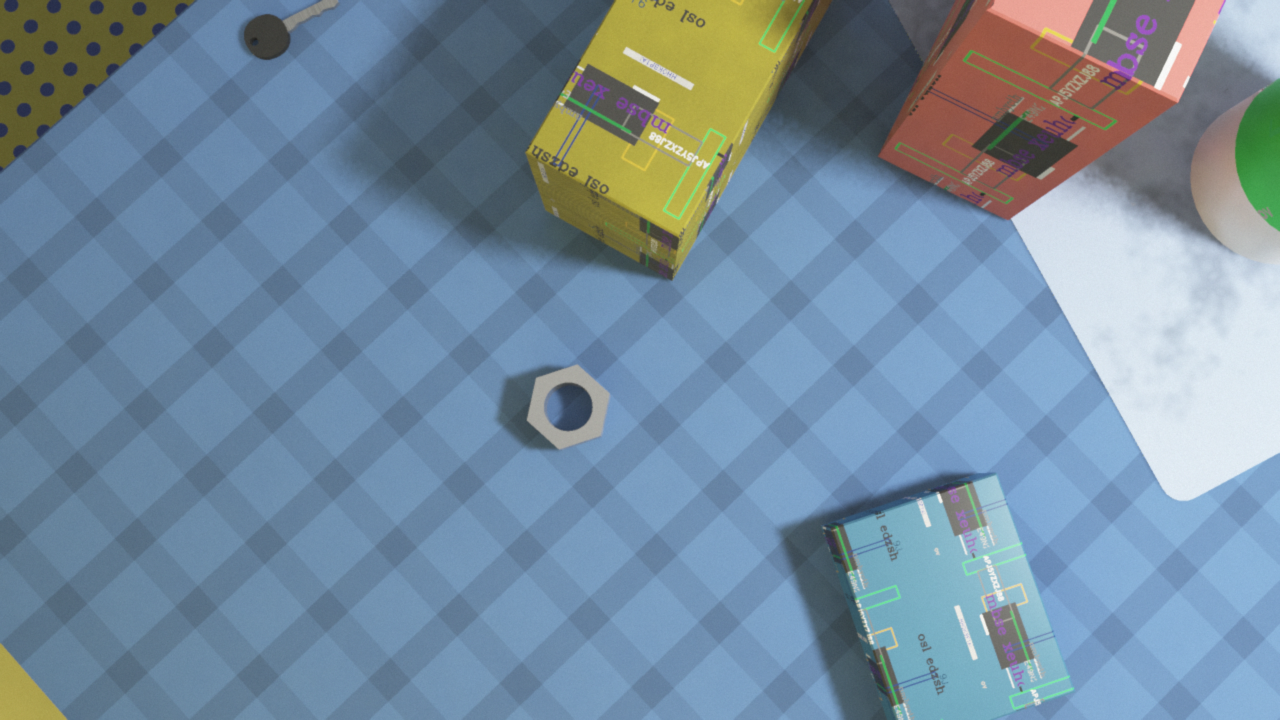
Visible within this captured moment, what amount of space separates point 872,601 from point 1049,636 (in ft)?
0.24

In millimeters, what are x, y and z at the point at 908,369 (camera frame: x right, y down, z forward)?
(118, 4, 523)

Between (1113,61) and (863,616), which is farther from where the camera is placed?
(863,616)

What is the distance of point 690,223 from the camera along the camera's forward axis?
0.44 meters

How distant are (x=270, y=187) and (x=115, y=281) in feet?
0.26

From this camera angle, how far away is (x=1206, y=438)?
1.703ft

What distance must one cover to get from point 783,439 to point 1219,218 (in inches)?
8.36

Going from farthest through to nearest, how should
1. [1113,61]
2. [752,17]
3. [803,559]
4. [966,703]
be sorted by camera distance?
[803,559] > [966,703] > [752,17] > [1113,61]

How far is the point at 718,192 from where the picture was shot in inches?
19.73

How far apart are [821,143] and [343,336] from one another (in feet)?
0.76

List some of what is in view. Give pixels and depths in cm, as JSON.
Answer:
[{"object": "nut", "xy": [549, 388], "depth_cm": 50.5}]

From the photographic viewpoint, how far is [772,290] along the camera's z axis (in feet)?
1.73

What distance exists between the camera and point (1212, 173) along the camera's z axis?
51.0 centimetres

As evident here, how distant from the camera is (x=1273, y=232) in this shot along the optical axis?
491 mm

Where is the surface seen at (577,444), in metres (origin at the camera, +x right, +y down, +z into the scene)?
(-0.027, 0.037, 0.512)

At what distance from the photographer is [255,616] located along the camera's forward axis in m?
0.51

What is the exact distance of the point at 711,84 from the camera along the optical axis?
17.17 inches

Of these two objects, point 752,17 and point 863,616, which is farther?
point 863,616
